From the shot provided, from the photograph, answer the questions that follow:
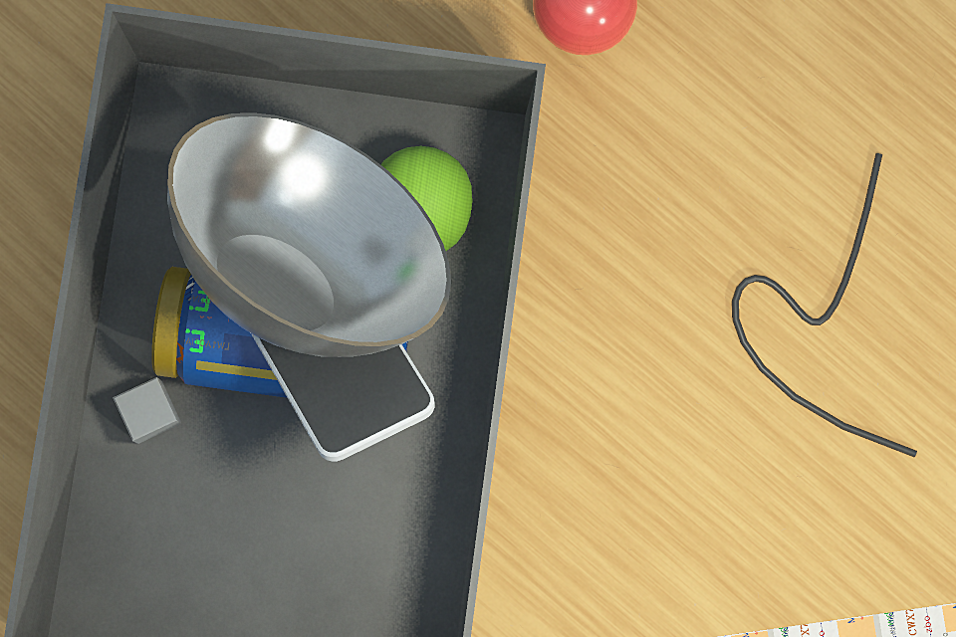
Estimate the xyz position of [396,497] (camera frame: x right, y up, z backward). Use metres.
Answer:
(-0.051, -0.113, -1.237)

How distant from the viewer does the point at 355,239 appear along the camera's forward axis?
1.179m

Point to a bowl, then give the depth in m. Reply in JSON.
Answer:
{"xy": [304, 237], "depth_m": 1.176}

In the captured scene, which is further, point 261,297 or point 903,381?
point 903,381

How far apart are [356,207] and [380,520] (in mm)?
201

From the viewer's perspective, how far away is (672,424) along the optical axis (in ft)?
4.110

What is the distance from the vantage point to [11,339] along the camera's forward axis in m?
1.244

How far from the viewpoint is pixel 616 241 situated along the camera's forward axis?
1266 mm

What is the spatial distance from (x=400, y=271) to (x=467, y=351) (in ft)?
0.351

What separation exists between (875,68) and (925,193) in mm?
89

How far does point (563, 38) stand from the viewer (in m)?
1.234

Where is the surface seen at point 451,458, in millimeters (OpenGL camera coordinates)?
(-17, -88, -1242)

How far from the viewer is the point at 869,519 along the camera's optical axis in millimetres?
1250

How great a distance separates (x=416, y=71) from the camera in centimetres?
119.5

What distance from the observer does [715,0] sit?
1288mm

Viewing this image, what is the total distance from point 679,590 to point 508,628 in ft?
0.363

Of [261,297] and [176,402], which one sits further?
[176,402]
